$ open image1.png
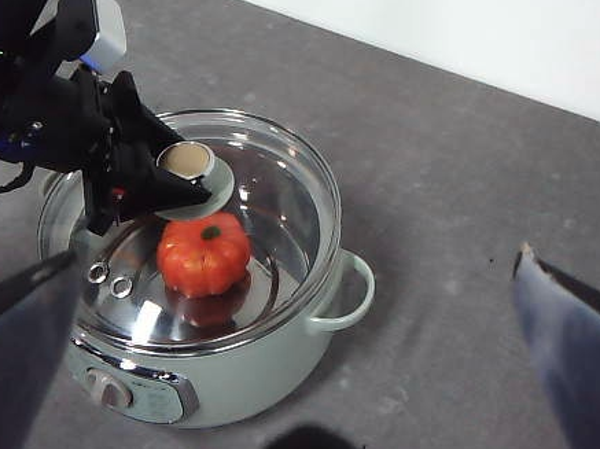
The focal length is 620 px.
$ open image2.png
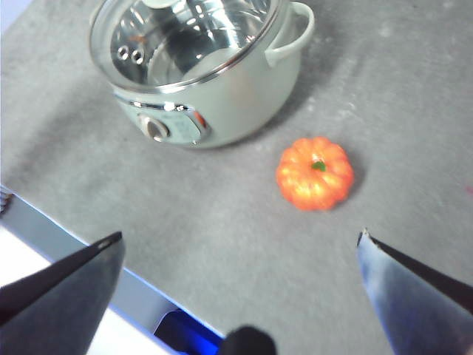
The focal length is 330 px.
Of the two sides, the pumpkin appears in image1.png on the left.
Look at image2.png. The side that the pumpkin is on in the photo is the right.
